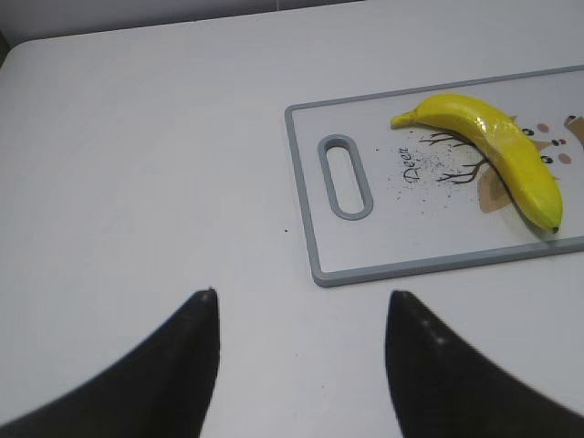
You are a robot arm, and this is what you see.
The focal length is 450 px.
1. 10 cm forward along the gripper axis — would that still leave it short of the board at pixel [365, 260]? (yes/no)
yes
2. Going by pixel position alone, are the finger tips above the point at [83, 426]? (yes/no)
yes
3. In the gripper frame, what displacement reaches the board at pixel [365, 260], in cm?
5.6 cm right / 10.5 cm down / 24.0 cm forward
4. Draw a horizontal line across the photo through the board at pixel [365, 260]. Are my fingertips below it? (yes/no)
yes
